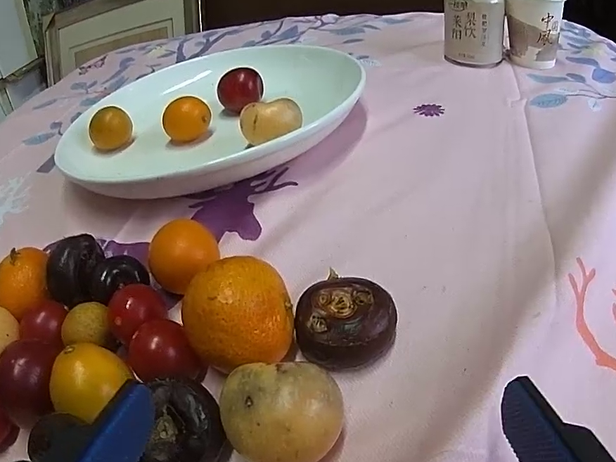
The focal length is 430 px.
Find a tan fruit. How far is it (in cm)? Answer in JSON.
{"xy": [283, 418], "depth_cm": 12.5}
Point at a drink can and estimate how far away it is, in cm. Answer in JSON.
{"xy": [472, 20], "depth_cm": 36.9}
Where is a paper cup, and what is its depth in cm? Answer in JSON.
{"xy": [534, 27], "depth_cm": 36.4}
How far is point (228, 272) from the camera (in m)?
0.160
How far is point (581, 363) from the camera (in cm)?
15.8
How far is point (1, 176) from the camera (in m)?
0.342
